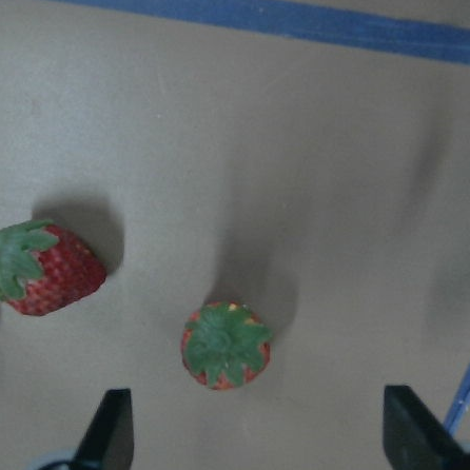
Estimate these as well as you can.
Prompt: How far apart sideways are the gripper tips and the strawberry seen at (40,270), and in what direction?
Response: 7 centimeters to the left

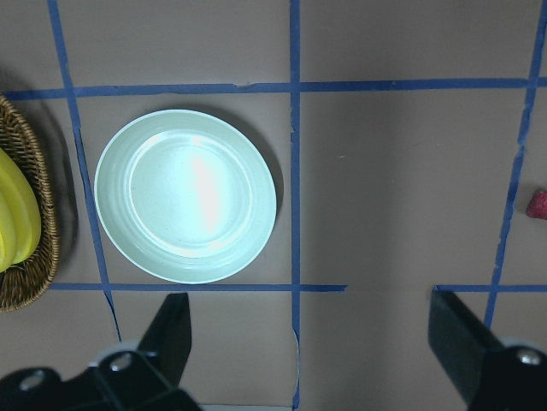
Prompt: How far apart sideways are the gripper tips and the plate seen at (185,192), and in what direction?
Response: 12 centimeters to the left

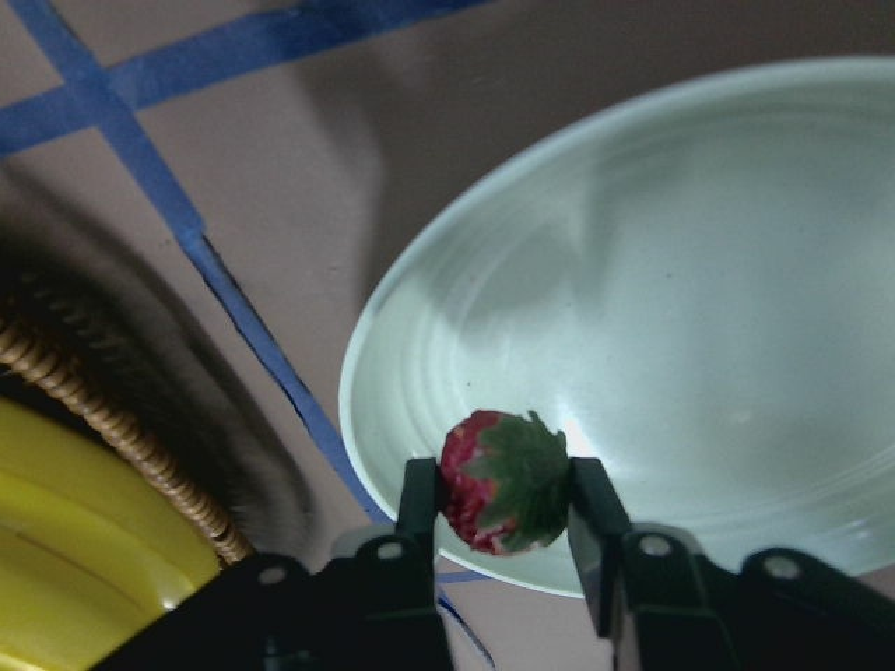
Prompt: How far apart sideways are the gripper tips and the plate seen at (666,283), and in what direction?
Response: 4 centimeters to the right

